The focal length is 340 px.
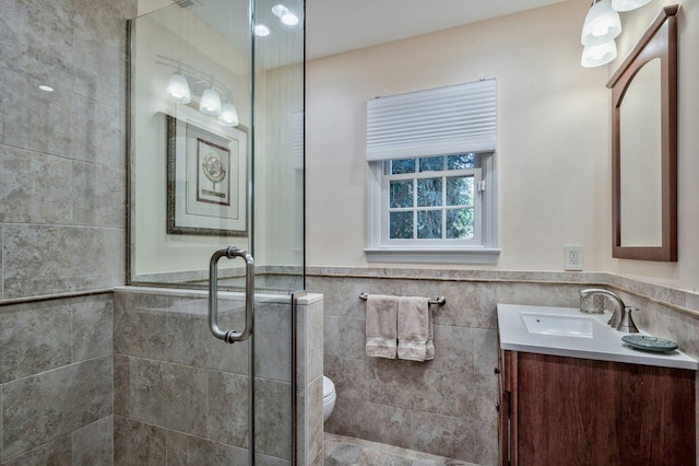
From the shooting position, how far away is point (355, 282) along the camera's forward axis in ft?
7.50

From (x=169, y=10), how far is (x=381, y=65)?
1.27 meters

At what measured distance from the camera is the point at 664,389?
1.02 metres

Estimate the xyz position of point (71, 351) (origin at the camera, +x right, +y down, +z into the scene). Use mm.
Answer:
(-1163, 496, 1433)

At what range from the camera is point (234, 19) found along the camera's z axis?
146cm

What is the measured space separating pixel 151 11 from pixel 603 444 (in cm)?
264

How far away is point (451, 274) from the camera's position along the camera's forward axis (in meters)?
2.05

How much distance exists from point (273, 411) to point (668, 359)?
130 centimetres

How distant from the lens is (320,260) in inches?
95.3

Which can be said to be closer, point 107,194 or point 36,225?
point 36,225

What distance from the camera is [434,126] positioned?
2133 millimetres

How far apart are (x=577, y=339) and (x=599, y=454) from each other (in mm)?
338

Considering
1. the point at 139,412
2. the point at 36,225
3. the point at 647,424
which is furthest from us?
the point at 139,412

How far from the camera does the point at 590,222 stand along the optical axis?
6.01 feet

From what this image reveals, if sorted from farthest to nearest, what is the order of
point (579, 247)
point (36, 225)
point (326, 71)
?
point (326, 71) → point (579, 247) → point (36, 225)

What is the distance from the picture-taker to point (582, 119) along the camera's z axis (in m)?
1.85

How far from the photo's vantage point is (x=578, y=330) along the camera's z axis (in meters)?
1.61

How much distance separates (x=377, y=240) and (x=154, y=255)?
51.4 inches

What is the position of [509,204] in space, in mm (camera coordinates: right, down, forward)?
(928, -168, 1986)

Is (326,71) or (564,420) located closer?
(564,420)

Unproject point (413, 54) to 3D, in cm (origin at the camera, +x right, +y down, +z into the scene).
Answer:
(41, -116, 222)

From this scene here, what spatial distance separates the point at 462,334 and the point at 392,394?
590mm
